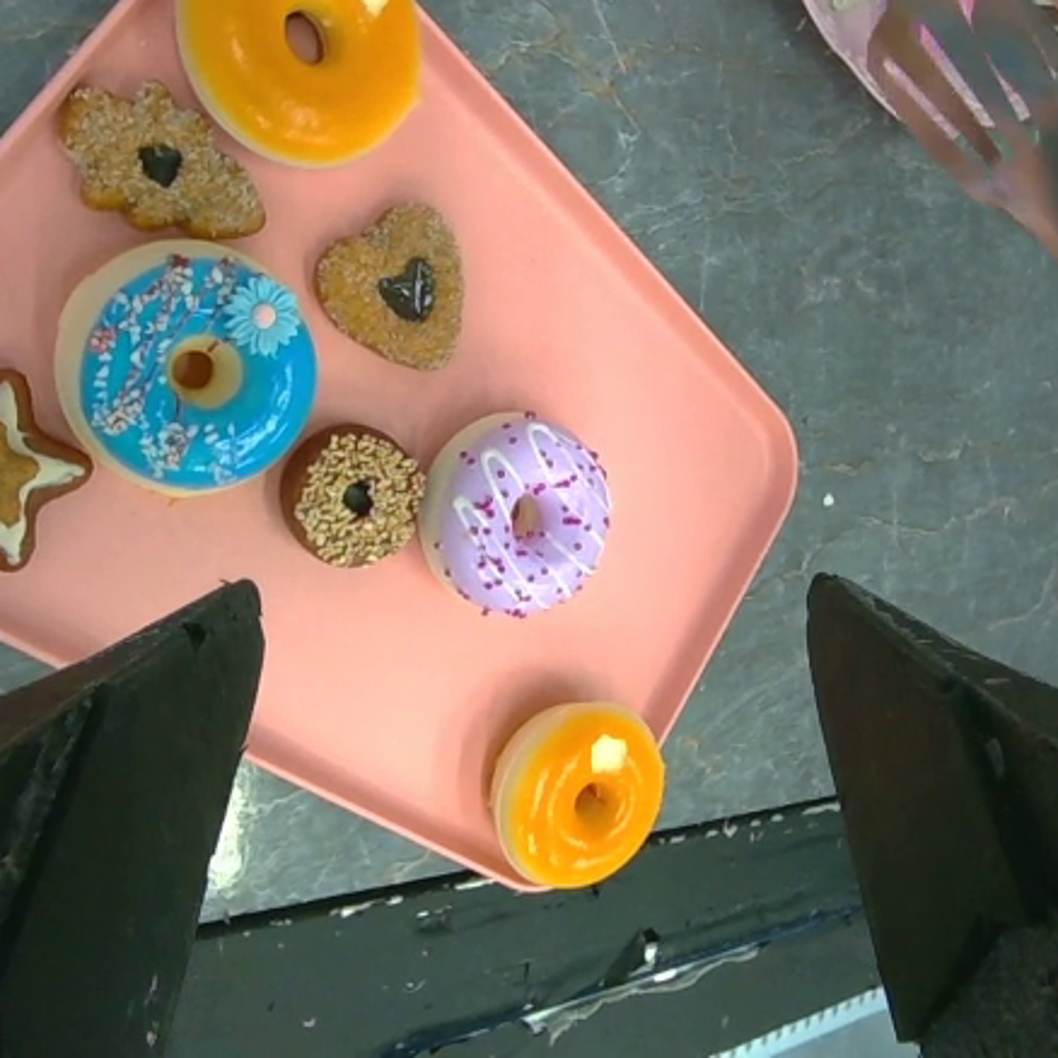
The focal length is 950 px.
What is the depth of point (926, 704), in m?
0.101
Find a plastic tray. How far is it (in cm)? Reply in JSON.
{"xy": [392, 701], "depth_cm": 32.8}
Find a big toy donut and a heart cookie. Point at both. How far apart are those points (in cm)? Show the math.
Big toy donut: at (515, 508), depth ≈ 32.4 cm
Heart cookie: at (392, 278), depth ≈ 29.7 cm
Gap in the image plane ≈ 8.2 cm
Depth gap = 32.4 - 29.7 = 2.7 cm
Straight-line distance = sqrt(gap in the image plane^2 + depth gap^2) = sqrt(8.2^2 + 2.7^2) = 8.6 cm
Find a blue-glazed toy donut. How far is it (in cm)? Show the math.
Position in the image: (187, 370)
Edges: (56, 368), (315, 368)
Size in pixels = 315 - 56 = 259 px
Actual size ≈ 6.6 cm
Distance from the camera = focal length * actual size / size in pixels = 950 * 6.6 / 259 = 24.2 cm
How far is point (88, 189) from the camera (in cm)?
25.0
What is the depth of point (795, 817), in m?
0.464
